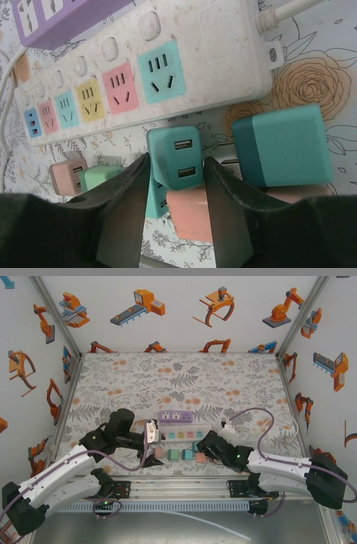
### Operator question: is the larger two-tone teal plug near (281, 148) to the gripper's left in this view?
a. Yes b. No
b

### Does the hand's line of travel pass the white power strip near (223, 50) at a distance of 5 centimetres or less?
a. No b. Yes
a

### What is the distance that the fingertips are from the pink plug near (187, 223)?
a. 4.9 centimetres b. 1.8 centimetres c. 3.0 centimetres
a

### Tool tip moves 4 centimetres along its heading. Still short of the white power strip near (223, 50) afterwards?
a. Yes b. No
b

